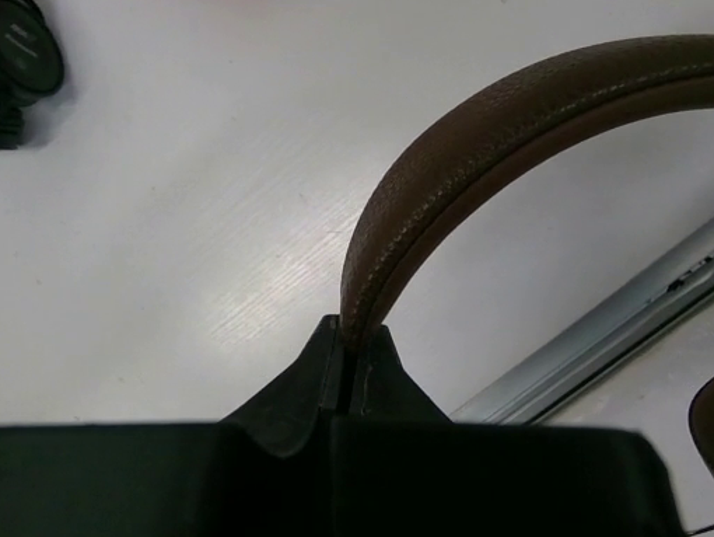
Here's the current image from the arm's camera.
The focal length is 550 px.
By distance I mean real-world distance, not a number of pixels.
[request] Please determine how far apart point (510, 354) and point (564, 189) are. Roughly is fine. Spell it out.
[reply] five inches
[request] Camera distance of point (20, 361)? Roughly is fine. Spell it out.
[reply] seventeen inches
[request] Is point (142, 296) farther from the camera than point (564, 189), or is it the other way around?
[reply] point (142, 296)
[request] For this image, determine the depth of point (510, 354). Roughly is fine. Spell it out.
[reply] fifteen inches
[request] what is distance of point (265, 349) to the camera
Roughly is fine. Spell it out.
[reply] sixteen inches
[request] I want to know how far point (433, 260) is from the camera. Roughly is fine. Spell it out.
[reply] fifteen inches
